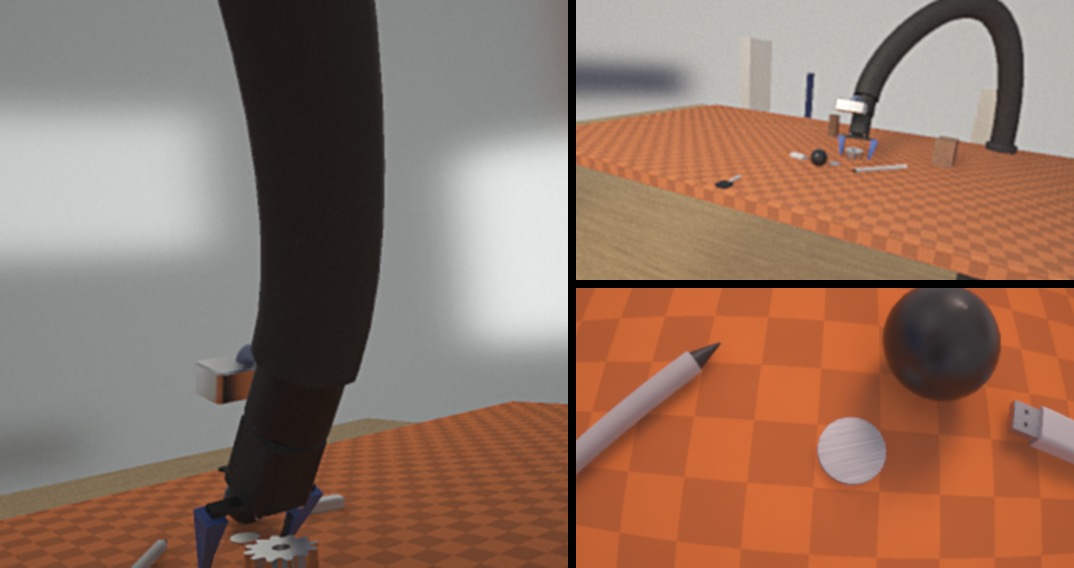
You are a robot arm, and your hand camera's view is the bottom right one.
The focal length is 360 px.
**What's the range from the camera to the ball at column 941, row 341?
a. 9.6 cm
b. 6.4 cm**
a.

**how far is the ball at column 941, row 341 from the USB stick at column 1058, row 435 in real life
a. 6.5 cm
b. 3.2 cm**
a.

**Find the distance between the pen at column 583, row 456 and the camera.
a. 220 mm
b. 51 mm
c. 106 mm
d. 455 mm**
c.

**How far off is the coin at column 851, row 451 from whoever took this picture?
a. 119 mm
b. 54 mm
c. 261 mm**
a.

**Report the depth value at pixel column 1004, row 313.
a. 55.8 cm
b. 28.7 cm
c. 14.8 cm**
c.

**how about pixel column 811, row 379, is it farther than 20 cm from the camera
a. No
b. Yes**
a.

